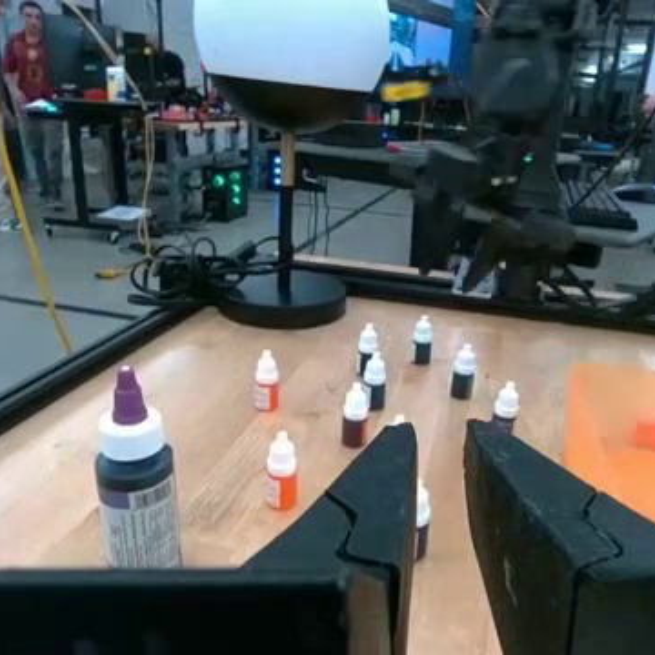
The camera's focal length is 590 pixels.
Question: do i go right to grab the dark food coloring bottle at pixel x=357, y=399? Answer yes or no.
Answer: no

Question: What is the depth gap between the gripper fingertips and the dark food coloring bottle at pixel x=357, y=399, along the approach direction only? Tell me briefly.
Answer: About 11.3 inches, forward only.

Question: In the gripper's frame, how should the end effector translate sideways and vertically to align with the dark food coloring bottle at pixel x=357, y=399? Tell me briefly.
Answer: You'd move 1.1 inches left and 5.3 inches down.

